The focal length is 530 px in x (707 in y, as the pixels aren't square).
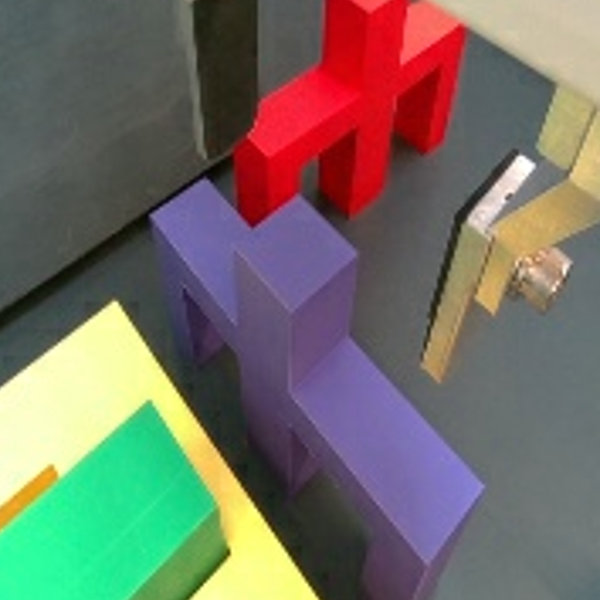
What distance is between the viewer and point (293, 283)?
0.556ft

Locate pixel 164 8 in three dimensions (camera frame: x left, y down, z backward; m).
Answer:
(0.081, -0.130, -0.320)

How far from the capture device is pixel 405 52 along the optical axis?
300mm

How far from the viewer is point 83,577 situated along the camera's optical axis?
14.0 cm

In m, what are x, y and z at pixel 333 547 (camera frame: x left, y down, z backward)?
(-0.015, 0.081, -0.228)

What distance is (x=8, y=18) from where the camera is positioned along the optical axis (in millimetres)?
277

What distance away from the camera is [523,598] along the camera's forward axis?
8.63 inches

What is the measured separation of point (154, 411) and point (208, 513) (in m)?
0.031

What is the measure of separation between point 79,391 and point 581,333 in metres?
0.255

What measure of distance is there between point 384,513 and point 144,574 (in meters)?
0.074

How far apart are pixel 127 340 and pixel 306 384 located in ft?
0.252

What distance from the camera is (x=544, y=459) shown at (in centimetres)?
25.2

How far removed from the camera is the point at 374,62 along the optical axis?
0.276 m

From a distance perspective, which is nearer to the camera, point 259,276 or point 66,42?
point 259,276

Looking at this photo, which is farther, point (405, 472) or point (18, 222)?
point (18, 222)

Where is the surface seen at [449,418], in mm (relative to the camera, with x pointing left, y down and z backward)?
(-74, 44, -262)

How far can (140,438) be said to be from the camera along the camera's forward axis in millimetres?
161

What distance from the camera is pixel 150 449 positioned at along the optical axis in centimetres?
16.0

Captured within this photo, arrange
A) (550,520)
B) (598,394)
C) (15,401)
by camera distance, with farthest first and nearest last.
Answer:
(598,394), (550,520), (15,401)

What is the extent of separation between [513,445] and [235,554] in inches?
5.91

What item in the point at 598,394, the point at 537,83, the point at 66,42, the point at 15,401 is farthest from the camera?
the point at 537,83

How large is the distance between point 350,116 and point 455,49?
89 mm

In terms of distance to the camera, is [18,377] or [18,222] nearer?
[18,377]
